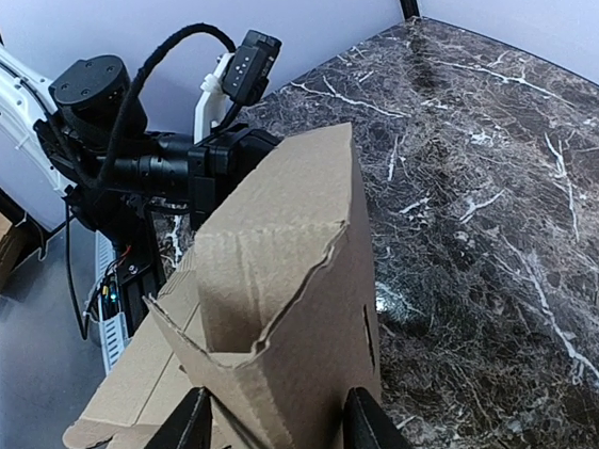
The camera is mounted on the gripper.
Operator: Estimate how far from the lens the surface at (130, 114) is. [cm] Tell me briefly.
Robot: About 23.8 cm from the camera.
Operator: How far into the scene is the surface at (63, 361), counting from the camera (cm)? Tell me briefly.
Robot: Somewhere near 44.7 cm.
Operator: Let me know the depth of the surface at (194, 208). [cm] Tell me briefly.
Robot: About 25.4 cm.
Operator: Please determine how far apart the surface at (194, 208) and the surface at (579, 115) are. [cm] Tell me briefly.
Robot: Estimated: 51.3 cm.
Operator: closest to cam between the surface at (510, 89) and the surface at (579, 115)? Tell me briefly.
Robot: Going with the surface at (579, 115).
Operator: How much distance separates the camera from the surface at (388, 106) (cm)? Tell me briefly.
Robot: Close to 54.5 cm.
